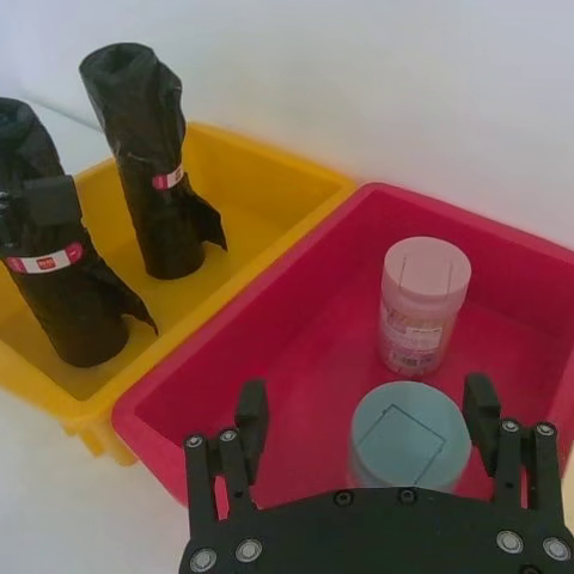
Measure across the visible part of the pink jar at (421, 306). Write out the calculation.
Physical span ≈ 4.4 cm
Edge pixels: (381, 301), (458, 311)
Apparent span = √((458 - 381)² + (311 - 301)²) = 78 px
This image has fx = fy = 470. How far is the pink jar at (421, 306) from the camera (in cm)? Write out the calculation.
Distance from the camera = focal length · physical span / apparent span = 470 · 4.4 / 78 = 26.5 cm
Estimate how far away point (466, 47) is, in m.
0.273
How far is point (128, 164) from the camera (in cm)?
29.3
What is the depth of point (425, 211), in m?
0.329
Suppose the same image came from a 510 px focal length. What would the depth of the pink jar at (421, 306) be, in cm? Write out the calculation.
Distance from the camera = focal length · physical span / apparent span = 510 · 4.4 / 78 = 28.8 cm
